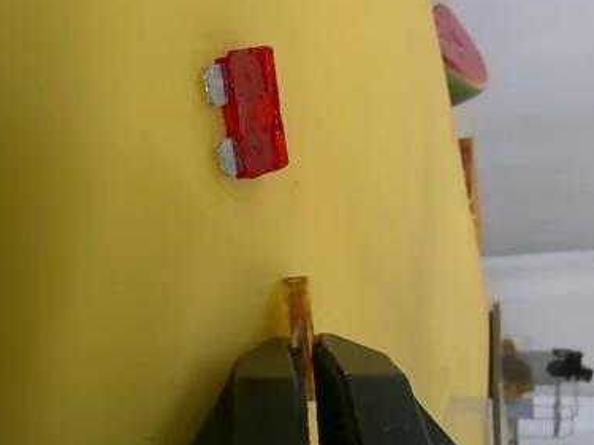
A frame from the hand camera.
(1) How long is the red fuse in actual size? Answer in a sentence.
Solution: In the real world, the longest dimension of the red fuse is about 0.7 in.
